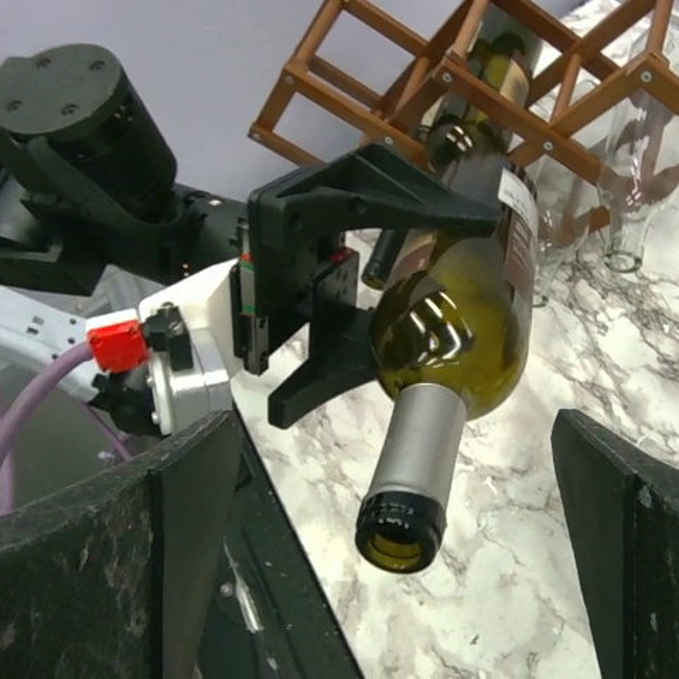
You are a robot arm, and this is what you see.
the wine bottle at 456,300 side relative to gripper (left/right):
right
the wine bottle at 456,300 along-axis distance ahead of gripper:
102 millimetres
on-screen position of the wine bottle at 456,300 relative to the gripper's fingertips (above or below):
above
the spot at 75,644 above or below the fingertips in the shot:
below
